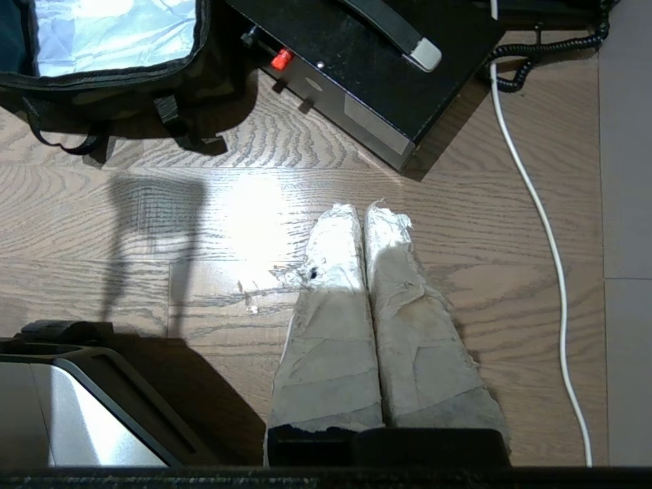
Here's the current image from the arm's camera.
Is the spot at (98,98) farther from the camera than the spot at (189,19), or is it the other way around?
the spot at (189,19)
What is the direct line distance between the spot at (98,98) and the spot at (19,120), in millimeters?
225 millimeters
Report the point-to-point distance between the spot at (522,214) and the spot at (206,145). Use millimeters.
454 millimeters
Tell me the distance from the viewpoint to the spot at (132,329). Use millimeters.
607 millimeters
